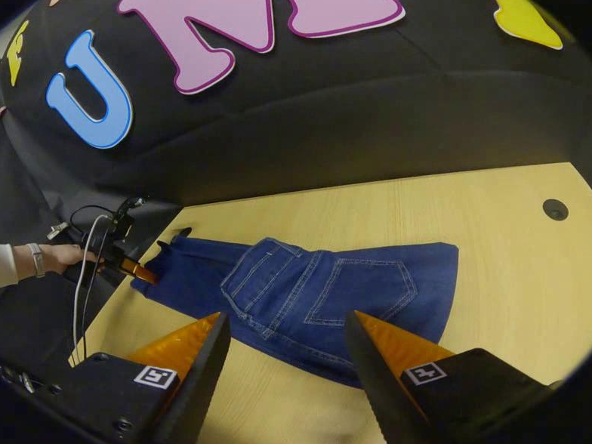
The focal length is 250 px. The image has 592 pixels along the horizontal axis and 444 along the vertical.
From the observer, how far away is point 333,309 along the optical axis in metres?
0.28

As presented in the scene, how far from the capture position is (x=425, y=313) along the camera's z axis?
0.21m

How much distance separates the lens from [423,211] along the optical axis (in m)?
0.36

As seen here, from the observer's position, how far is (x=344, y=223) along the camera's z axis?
1.406 ft

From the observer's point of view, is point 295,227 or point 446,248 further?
point 295,227

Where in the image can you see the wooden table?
(516, 271)

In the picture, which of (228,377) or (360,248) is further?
(360,248)

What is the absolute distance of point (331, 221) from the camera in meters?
0.45

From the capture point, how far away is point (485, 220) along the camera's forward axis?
28.0cm

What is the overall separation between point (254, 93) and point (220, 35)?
12.1 centimetres

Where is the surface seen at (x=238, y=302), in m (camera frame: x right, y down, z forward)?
(-0.077, 0.128, 0.312)

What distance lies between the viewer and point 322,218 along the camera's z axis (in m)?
0.47

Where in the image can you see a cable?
(75, 302)

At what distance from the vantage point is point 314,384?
220mm

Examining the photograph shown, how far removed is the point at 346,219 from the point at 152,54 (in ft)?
1.60

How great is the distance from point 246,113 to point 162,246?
19.40 inches

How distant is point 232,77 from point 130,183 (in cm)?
53.3

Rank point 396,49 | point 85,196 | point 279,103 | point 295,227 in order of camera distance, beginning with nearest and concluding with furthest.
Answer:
point 396,49
point 279,103
point 295,227
point 85,196

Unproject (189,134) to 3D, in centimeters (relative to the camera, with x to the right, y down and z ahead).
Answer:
(-20.6, -19.4, 41.1)
